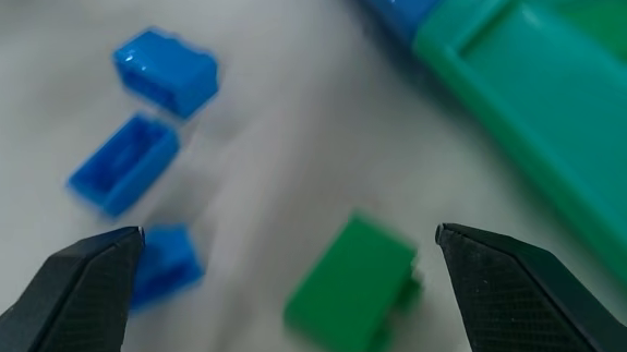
<question>Is the small blue brick @ (x=163, y=69) to the right of the green block @ (x=361, y=281) or to the left of it, in the image?</question>
<answer>Left</answer>
<question>Would the small blue brick @ (x=163, y=69) turn out narrow enough for fingers spreading to 1.3 centimetres?</question>
<answer>No</answer>
<question>To put the small blue brick @ (x=163, y=69) at the green block @ (x=361, y=281), which way in the frame must it move? Answer with up or down.</question>
<answer>Down</answer>
